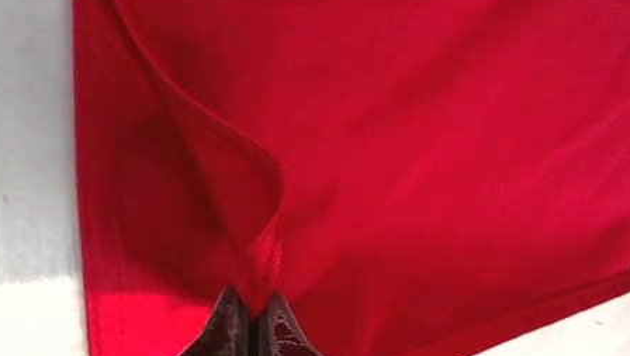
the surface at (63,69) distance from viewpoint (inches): 4.3
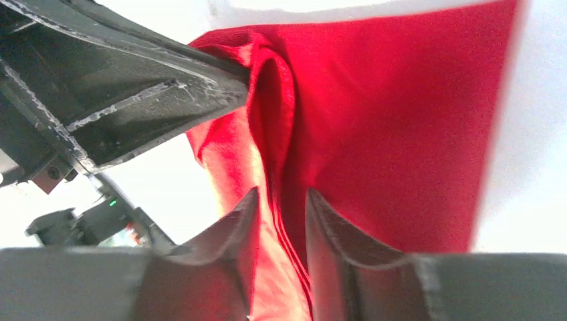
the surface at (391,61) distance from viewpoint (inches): 3.7
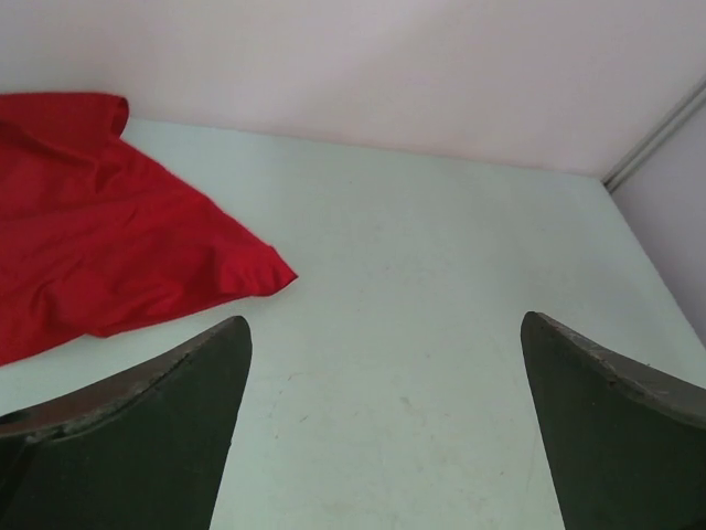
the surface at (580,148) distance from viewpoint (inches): 36.0
